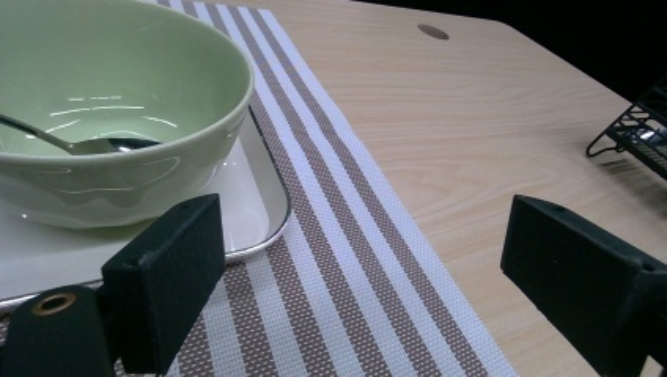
[request] Find which of point (280, 324) and point (559, 95) lies farther from the camera.
[reply] point (559, 95)
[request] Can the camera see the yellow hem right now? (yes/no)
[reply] no
[request] More than 3.6 inches between the camera and the white tray near (243, 195)? (yes/no)
[reply] yes
[request] Point to the green bowl.
[reply] (118, 110)
